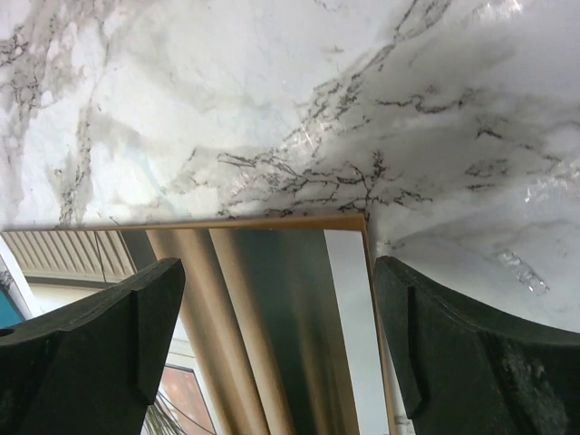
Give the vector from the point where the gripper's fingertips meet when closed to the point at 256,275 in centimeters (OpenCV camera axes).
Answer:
(-1.3, 1.0, 4.0)

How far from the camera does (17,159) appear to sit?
240 mm

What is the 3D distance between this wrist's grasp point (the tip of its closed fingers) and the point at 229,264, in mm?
53

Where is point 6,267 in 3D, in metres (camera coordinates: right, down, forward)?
(-0.245, 0.041, 0.301)

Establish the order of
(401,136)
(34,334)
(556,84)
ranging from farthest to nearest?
(401,136), (556,84), (34,334)

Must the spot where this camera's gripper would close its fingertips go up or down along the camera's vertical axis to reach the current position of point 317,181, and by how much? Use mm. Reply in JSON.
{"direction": "up", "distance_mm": 36}

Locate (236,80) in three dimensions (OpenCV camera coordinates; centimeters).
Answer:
(-2.5, -6.1, 15.4)

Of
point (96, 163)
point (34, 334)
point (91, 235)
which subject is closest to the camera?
point (34, 334)

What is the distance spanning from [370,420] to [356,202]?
0.412ft

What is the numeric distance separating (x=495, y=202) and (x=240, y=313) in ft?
0.464

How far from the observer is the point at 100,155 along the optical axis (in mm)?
206

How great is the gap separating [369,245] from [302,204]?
35 mm

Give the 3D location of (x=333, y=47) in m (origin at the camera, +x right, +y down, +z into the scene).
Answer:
(0.015, -0.065, 0.134)

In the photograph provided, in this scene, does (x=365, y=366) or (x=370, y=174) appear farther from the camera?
(x=365, y=366)

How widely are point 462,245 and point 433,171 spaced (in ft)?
0.107

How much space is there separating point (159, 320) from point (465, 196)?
4.76 inches

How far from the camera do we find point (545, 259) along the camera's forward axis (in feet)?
0.432

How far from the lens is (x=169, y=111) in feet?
0.573

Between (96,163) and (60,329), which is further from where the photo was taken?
(96,163)

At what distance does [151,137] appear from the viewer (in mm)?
185

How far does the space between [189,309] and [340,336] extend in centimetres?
9.7

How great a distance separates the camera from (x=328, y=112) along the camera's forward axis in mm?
144

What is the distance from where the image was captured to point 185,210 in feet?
0.639

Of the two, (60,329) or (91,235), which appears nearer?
(60,329)

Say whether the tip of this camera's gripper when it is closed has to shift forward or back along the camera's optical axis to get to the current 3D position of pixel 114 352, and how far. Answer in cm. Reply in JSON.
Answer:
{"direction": "back", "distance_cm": 5.6}

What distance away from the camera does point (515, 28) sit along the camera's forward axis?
0.362 feet

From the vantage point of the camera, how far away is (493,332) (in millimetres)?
71
